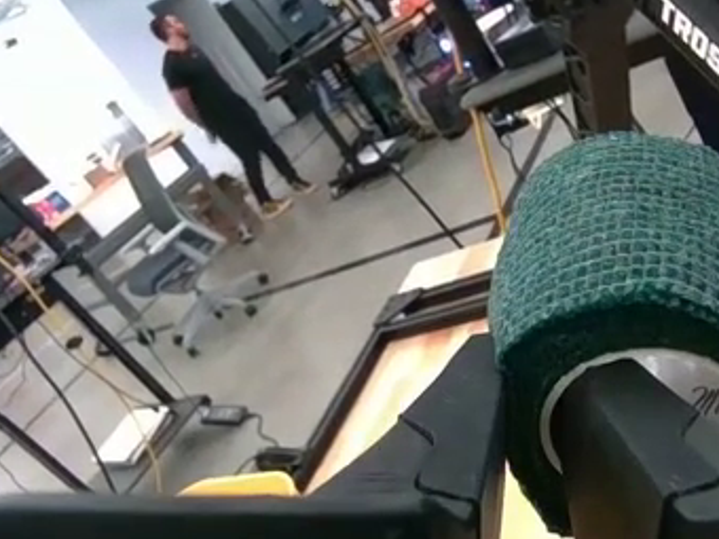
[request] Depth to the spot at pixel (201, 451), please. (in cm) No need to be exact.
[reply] 292 centimeters
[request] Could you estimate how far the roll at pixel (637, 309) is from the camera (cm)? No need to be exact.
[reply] 8 centimeters
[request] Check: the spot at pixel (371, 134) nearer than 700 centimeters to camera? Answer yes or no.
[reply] yes
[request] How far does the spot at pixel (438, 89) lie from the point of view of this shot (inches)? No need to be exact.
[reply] 151 inches
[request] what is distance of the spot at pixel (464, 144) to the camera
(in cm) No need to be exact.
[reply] 392 centimeters
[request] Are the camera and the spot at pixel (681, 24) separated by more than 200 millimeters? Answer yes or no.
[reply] yes
